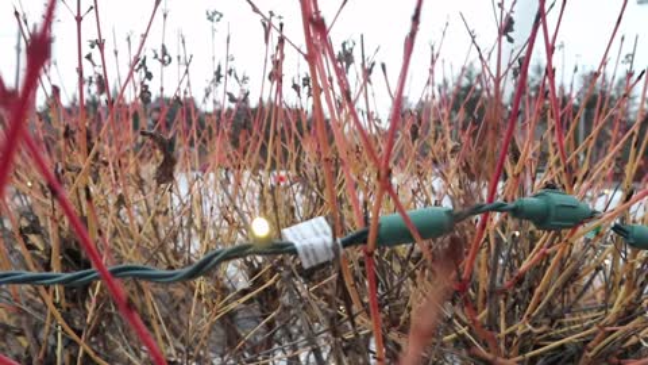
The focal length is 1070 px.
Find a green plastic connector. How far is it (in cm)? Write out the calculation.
Location: (552, 210)
Edge pixels: (513, 207), (596, 212)
Apparent size = √((596 − 513)² + (212 − 207)²) = 83 px
Physical size ≈ 4.8 cm
Distance = focal length × physical size ÷ apparent size = 1070 × 4.8 ÷ 83 = 61.9 cm
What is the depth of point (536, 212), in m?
0.62
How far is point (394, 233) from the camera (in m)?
0.57
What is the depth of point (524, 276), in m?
0.80
